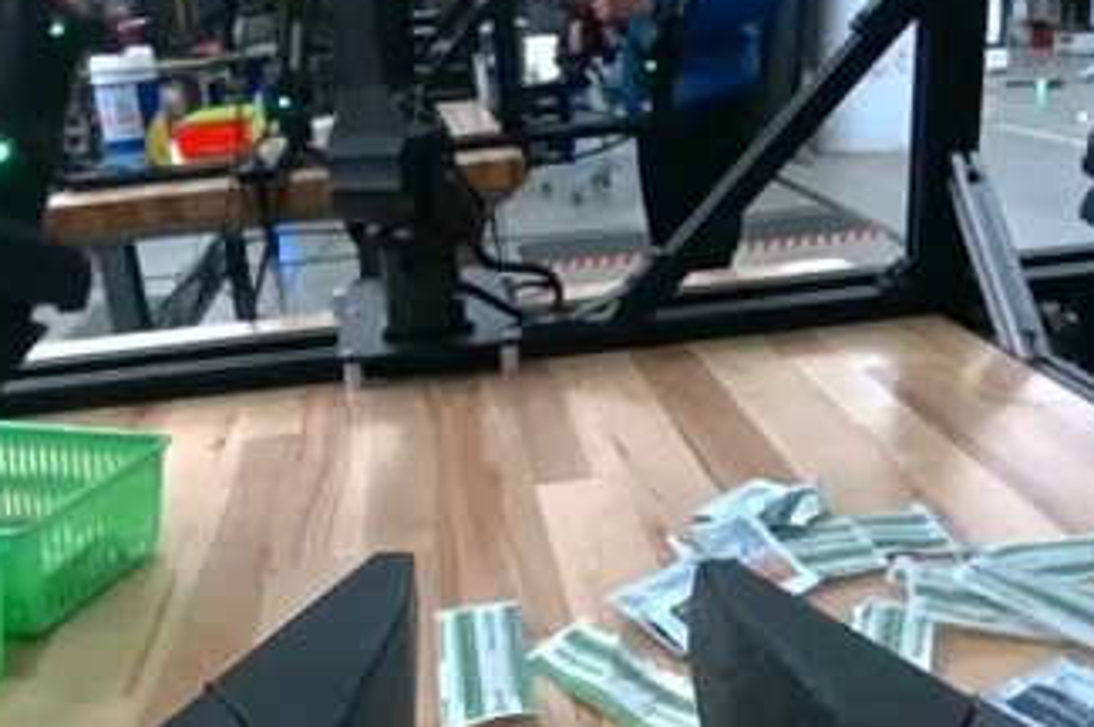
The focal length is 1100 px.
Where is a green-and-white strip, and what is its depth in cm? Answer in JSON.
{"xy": [486, 695], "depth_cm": 41.0}
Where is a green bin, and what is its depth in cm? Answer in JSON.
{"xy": [89, 536], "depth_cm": 49.3}
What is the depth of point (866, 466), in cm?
56.1
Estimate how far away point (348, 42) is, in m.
0.681
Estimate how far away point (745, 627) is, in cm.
8.9
